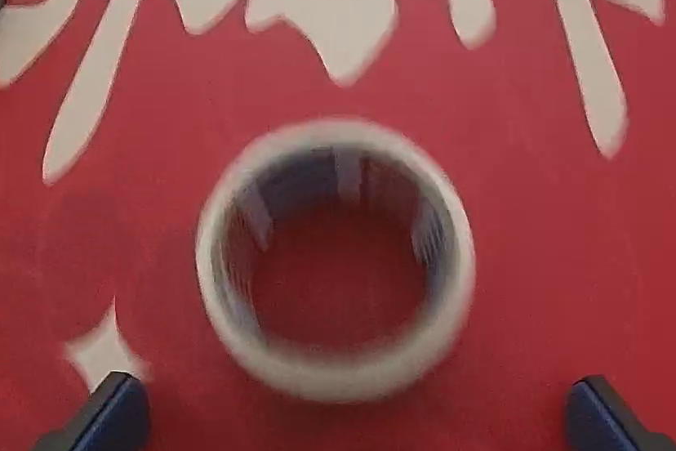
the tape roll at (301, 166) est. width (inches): 2.1
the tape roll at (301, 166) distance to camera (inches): 4.1
